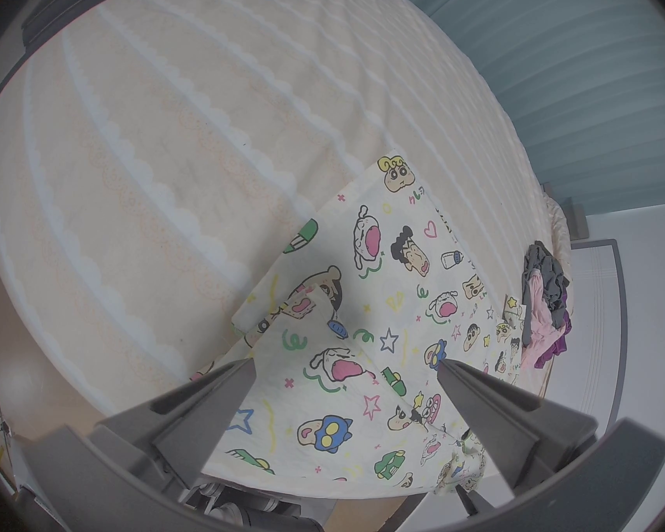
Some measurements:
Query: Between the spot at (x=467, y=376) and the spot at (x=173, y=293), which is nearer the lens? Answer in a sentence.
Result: The spot at (x=467, y=376) is nearer.
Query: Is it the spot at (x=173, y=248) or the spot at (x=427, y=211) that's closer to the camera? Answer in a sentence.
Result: The nearer one is the spot at (x=173, y=248).
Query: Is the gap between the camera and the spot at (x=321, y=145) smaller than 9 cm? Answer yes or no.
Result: No
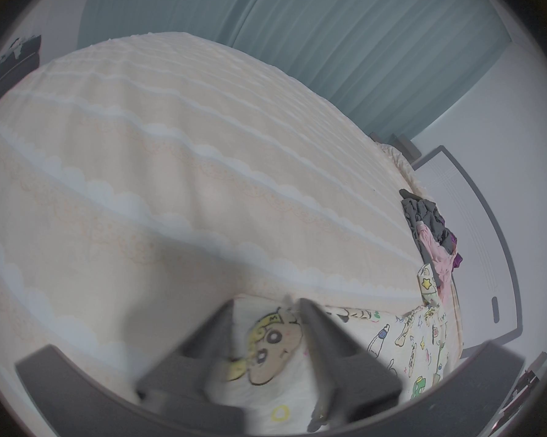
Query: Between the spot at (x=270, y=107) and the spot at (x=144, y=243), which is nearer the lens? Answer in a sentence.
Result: The spot at (x=144, y=243) is nearer.
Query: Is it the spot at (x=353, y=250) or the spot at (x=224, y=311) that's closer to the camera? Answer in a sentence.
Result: The nearer one is the spot at (x=224, y=311).
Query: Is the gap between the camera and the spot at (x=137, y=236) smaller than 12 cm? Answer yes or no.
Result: Yes
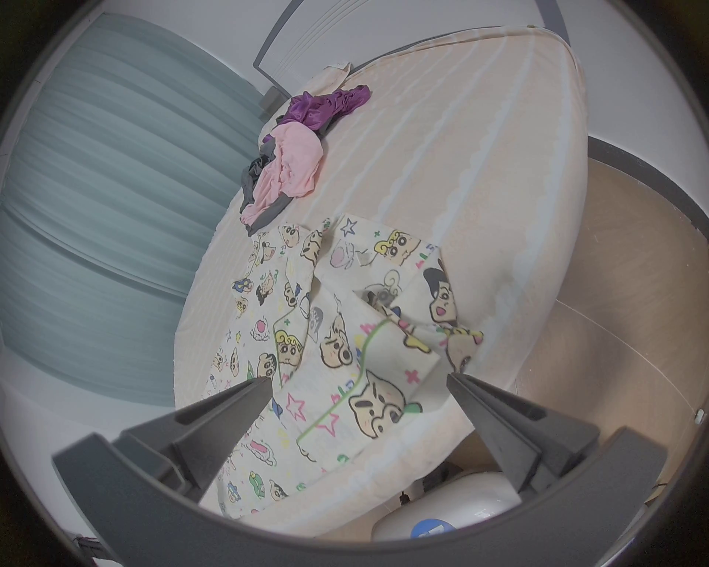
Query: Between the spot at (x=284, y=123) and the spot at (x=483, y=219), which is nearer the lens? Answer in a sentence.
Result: The spot at (x=483, y=219) is nearer.
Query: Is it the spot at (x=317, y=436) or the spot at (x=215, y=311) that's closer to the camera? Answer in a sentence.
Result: The nearer one is the spot at (x=317, y=436).
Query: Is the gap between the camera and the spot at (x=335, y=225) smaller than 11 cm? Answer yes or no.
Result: No
